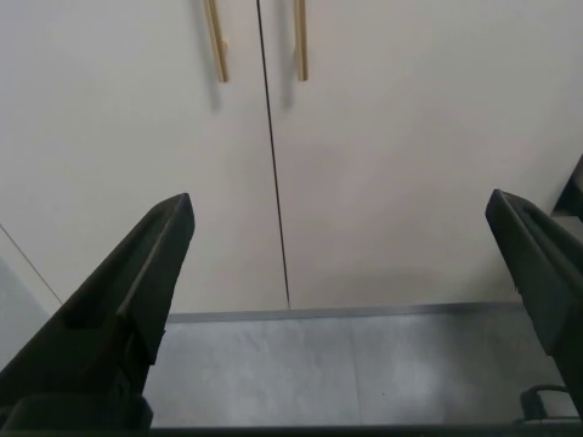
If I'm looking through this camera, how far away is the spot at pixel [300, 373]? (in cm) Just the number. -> 80.0
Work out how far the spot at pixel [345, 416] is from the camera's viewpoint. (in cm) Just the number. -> 72.9
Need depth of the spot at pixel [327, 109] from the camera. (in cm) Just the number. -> 46.0
